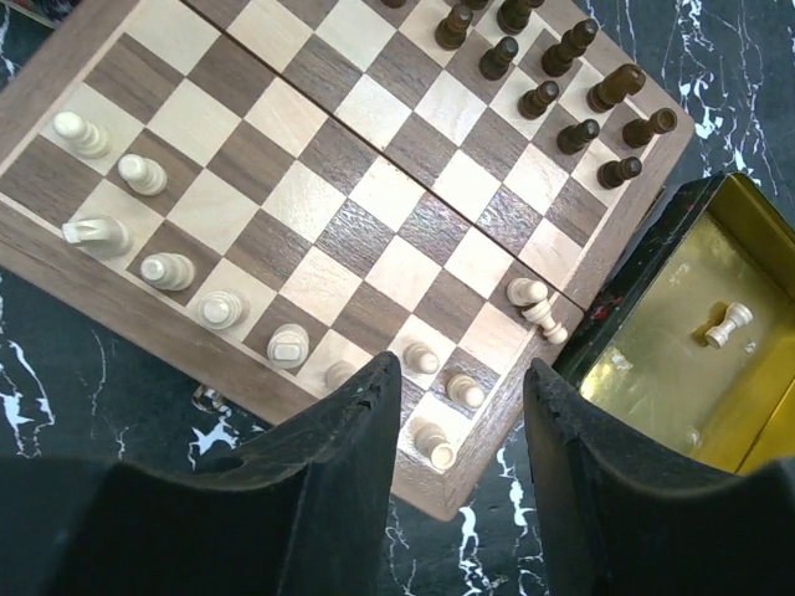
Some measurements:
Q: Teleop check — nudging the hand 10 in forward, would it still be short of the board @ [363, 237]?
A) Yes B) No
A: B)
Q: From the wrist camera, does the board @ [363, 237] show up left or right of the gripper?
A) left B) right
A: A)
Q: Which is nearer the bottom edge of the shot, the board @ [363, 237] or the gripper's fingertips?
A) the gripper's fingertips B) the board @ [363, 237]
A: A)
